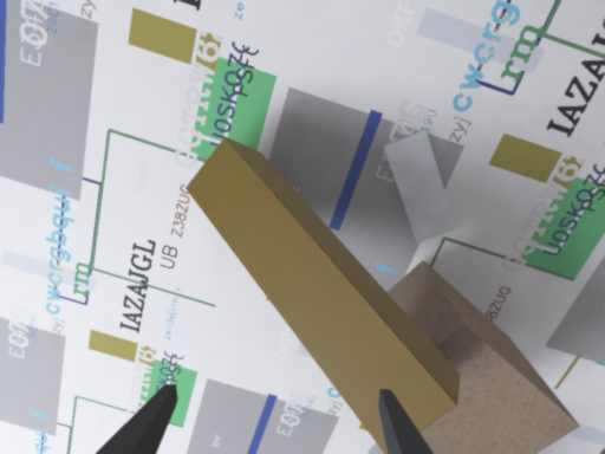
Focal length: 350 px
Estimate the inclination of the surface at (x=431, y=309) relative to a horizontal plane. 90 degrees
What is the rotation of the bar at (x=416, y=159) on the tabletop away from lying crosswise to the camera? 67 degrees
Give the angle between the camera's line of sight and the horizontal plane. 71 degrees
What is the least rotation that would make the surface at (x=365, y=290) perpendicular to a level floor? 1 degree
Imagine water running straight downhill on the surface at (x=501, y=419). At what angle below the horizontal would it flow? 0 degrees
